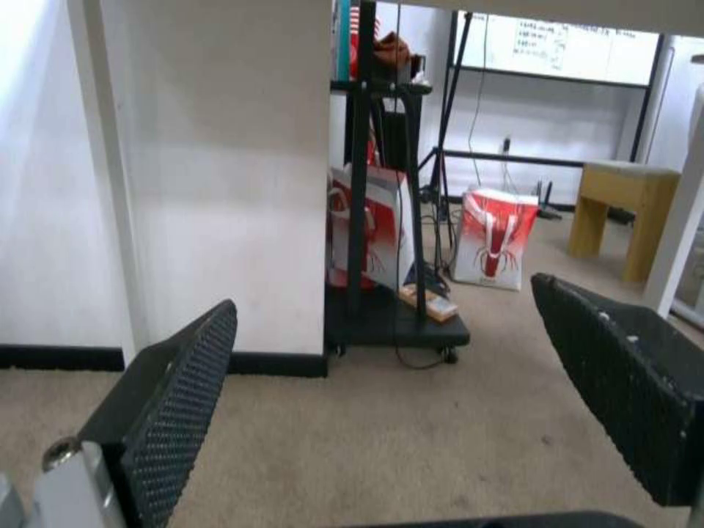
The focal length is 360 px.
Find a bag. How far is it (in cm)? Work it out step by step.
Position in the image: (495, 226)
Endpoints: (456, 231), (525, 243)
Apparent size = √((525 - 456)² + (243 - 231)²) = 70 px
True size ≈ 27.8 cm
Depth = focal length × true size / apparent size = 360 × 27.8 / 70 = 143.0 cm
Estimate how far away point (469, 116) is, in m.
2.85
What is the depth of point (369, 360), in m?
1.01
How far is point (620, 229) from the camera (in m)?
2.69
